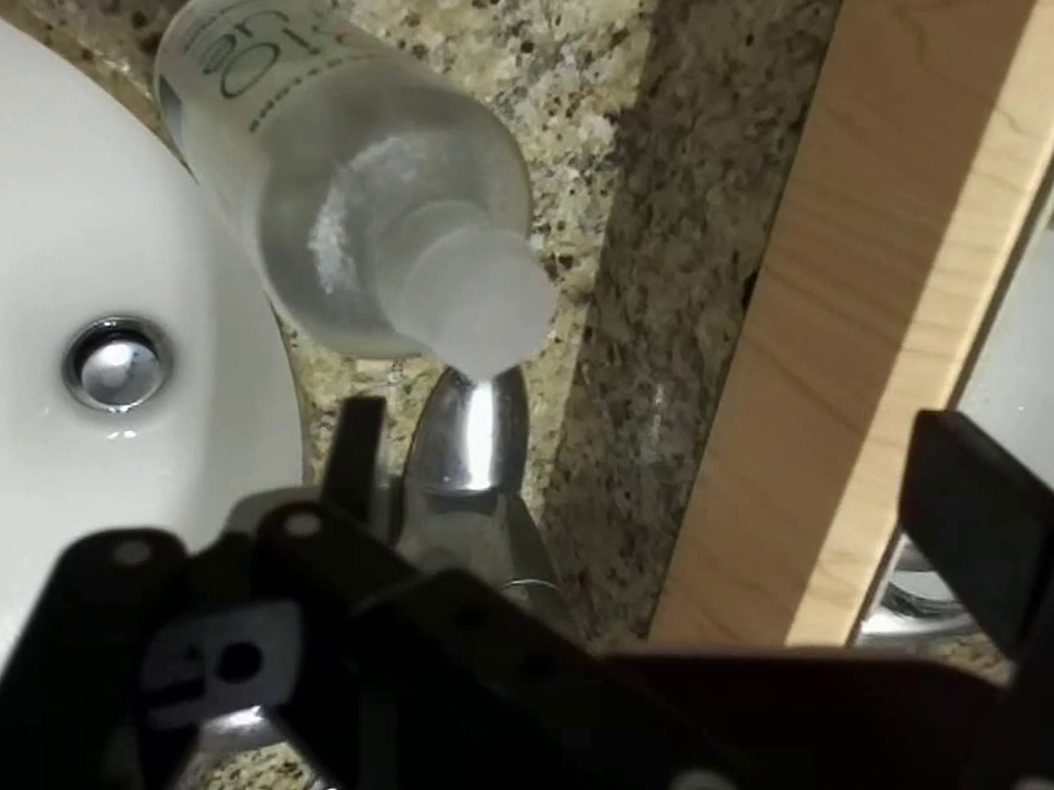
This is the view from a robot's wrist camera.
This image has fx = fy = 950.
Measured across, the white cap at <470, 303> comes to 2.6cm.
